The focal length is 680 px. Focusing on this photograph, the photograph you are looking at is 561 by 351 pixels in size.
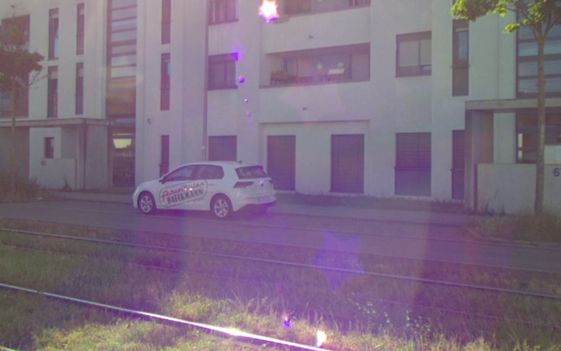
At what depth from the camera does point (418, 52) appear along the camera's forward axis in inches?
942

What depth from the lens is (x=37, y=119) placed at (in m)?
33.3

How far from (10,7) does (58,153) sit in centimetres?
839

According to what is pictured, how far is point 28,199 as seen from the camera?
2286 cm

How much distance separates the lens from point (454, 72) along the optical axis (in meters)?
21.7

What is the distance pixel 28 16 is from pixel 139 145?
34.7 ft

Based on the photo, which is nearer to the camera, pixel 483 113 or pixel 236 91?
pixel 483 113

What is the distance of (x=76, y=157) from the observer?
33252mm

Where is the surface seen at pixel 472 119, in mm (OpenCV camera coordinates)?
(5966, -1701, 21363)

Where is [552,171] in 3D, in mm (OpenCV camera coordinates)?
(6592, -115, 16821)

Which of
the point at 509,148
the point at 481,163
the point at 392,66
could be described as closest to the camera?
the point at 481,163

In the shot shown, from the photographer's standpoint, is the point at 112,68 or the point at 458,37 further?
the point at 112,68

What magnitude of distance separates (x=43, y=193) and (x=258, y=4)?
37.4 ft

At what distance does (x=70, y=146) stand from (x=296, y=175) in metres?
12.5

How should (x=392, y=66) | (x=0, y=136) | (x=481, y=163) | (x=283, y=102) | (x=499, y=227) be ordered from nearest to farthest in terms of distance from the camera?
(x=499, y=227), (x=481, y=163), (x=392, y=66), (x=283, y=102), (x=0, y=136)

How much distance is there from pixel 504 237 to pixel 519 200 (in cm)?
445

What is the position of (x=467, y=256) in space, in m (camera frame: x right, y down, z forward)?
(2.79, 1.16, 10.33)

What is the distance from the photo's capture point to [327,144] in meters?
26.4

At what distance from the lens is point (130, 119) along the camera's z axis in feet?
106

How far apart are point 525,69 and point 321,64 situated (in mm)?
8856

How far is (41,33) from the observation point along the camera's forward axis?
33.2 meters

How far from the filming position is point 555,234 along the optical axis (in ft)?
43.2

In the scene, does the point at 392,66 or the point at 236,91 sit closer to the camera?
the point at 392,66
